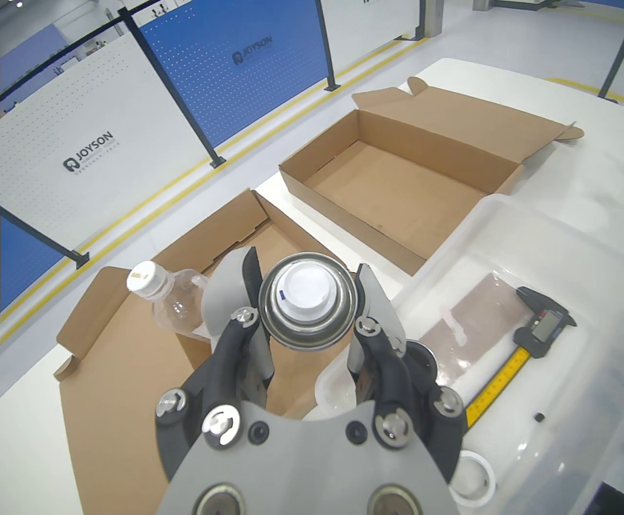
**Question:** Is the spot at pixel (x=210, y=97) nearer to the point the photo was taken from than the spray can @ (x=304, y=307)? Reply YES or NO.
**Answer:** NO

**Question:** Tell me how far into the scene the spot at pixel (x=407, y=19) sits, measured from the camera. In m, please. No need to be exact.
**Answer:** 2.41

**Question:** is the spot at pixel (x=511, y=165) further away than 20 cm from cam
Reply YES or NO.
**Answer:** YES

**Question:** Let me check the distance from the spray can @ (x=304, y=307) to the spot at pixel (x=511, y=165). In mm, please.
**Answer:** 397

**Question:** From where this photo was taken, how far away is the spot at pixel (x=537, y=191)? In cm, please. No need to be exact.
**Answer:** 35

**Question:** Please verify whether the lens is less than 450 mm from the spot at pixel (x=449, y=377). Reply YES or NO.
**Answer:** YES

